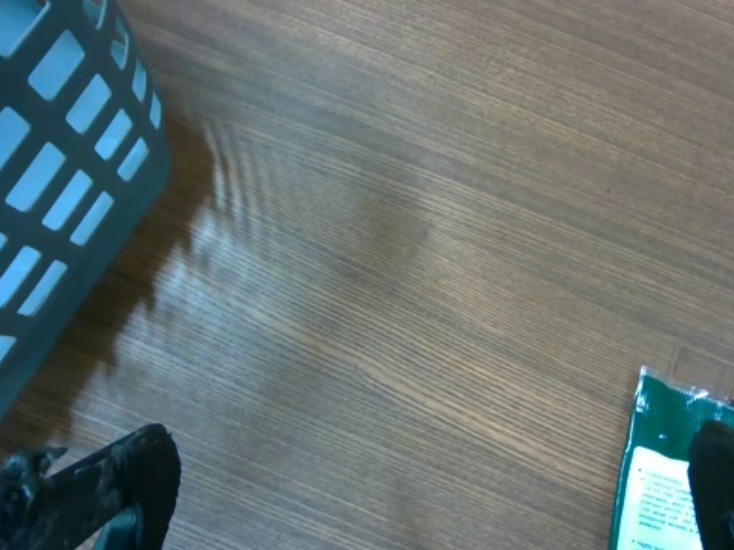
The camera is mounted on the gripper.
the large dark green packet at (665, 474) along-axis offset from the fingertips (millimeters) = 121
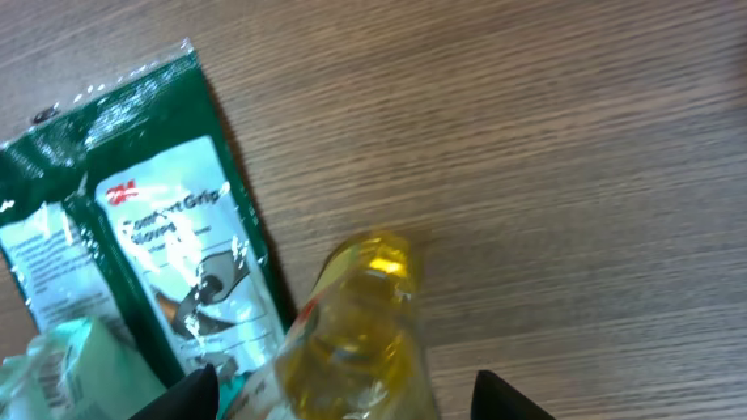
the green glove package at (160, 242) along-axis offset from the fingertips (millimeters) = 104
